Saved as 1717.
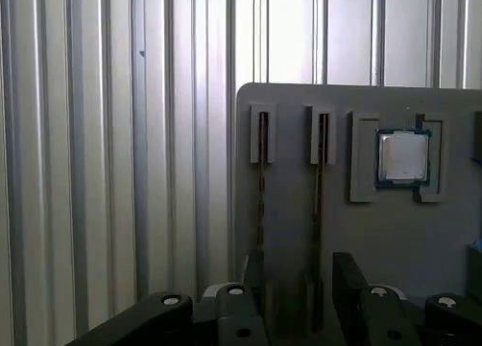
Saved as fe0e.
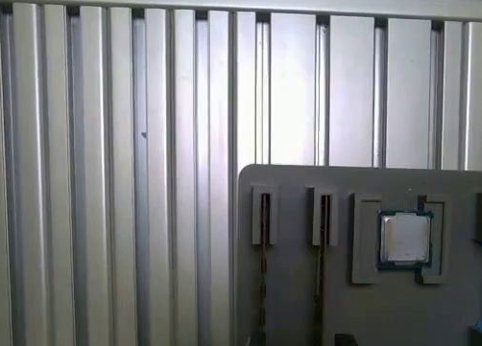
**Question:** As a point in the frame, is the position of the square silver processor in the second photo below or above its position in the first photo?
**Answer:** Below.

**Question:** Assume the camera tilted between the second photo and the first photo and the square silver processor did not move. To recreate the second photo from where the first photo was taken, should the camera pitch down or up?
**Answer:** Up.

